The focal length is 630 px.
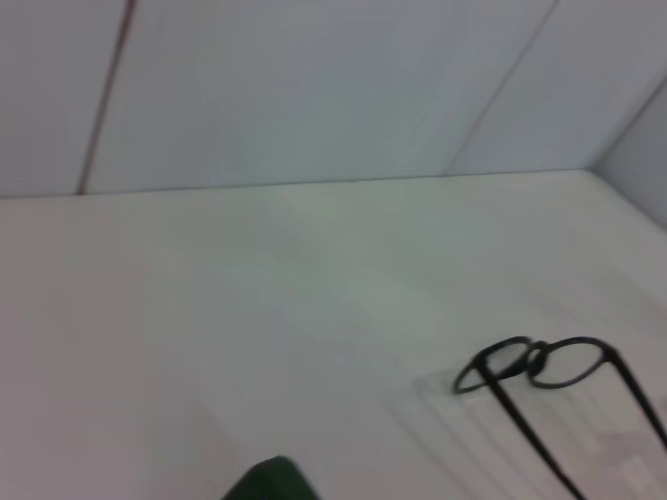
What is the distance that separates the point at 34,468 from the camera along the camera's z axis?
27.4 cm

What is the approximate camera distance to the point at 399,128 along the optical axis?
554mm

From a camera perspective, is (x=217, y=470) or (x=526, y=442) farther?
(x=526, y=442)

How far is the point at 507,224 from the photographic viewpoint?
665 millimetres

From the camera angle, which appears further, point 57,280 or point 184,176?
point 184,176

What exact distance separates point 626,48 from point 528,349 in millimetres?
404

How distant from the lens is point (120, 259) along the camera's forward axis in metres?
0.387

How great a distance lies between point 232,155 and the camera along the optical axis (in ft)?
1.505

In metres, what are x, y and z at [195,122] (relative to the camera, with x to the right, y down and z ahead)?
(-0.085, -0.085, 0.413)

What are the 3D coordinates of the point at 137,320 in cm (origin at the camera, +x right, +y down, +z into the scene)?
(-10.6, 3.8, 35.7)

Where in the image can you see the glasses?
[536,363]

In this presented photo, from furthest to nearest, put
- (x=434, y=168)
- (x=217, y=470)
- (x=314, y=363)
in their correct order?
1. (x=434, y=168)
2. (x=314, y=363)
3. (x=217, y=470)

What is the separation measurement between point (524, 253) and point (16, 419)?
0.488m

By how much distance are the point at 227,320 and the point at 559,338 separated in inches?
11.86

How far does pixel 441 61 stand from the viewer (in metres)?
0.508

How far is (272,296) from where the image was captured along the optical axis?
0.421 m

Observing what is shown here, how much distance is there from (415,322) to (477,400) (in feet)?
0.232

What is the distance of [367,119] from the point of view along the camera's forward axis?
516mm
